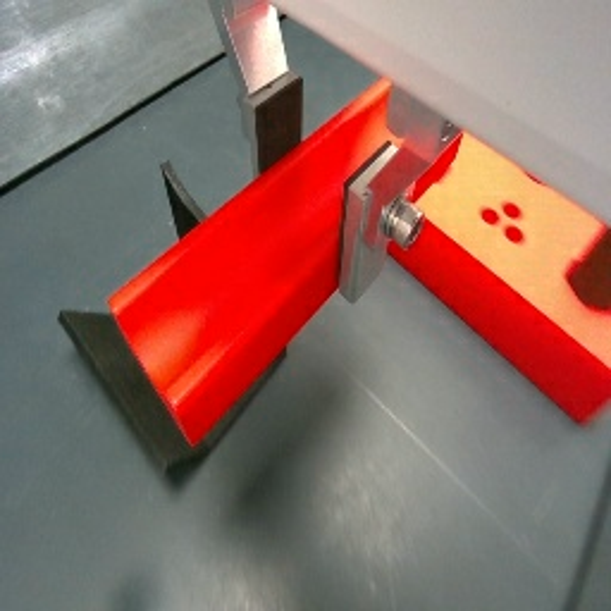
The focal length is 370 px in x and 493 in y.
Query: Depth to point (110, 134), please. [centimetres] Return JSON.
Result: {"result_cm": 40.0}
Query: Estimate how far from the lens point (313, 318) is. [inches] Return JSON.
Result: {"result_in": 11.9}
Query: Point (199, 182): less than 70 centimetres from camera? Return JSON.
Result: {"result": true}
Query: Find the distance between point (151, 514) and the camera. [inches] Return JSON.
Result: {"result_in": 9.2}
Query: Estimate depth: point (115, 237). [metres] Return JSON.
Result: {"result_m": 0.335}
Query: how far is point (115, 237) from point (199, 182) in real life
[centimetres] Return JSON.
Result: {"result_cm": 8.8}
